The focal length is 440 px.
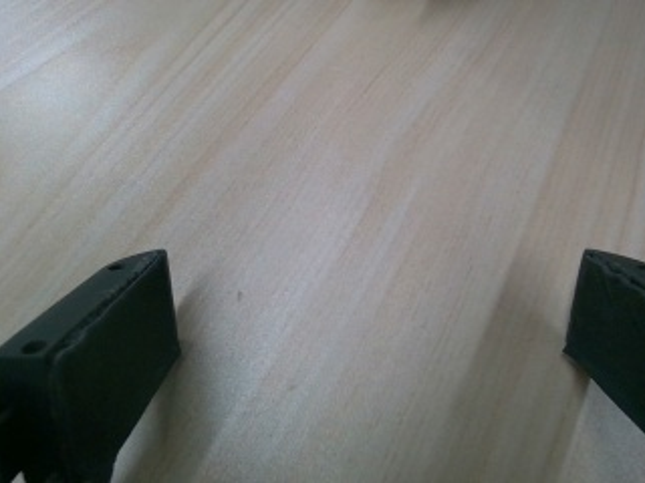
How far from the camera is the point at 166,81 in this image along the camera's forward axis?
13.7cm

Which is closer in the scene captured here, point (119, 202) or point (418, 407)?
point (418, 407)

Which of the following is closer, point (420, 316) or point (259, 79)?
point (420, 316)

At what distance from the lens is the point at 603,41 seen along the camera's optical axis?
5.70 inches

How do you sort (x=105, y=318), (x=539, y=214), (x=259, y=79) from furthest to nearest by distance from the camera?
(x=259, y=79), (x=539, y=214), (x=105, y=318)

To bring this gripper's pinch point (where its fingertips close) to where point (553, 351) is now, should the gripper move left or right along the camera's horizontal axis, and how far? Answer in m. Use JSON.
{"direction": "right", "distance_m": 0.040}

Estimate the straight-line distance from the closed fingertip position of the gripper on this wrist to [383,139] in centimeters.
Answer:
3.9

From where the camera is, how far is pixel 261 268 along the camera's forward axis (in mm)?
107

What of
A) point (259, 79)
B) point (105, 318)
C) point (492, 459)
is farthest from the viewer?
point (259, 79)

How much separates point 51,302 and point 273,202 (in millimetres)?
58

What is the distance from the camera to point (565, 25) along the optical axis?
149mm

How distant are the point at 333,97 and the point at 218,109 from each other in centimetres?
3.5

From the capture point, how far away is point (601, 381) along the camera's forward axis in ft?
0.252

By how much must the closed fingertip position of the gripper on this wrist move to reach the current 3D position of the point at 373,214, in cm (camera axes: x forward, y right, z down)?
(0.2, 0.2, -1.4)

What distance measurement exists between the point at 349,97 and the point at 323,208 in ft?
0.133

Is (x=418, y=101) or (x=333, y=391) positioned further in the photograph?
(x=418, y=101)

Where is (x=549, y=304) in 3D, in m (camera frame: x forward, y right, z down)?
(0.102, 0.053, 0.015)

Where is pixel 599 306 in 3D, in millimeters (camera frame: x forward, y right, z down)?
(75, 48, 11)

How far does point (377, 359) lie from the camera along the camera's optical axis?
97mm

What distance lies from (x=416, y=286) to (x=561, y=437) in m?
0.043

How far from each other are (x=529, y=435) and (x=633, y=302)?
0.125 ft

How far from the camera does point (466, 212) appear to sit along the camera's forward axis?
0.114 metres

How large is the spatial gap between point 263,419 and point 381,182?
0.219 feet

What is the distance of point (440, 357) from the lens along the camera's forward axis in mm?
97

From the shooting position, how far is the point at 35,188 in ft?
0.388

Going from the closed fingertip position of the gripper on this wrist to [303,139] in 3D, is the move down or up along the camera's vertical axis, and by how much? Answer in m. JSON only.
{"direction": "up", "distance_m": 0.036}

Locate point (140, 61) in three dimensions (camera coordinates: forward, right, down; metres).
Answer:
(0.141, -0.059, -0.059)
